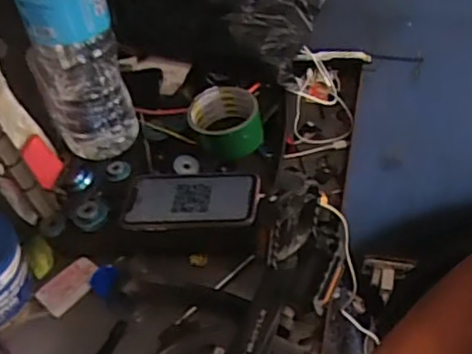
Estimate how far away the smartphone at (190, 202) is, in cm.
69.0
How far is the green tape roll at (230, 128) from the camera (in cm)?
75.3
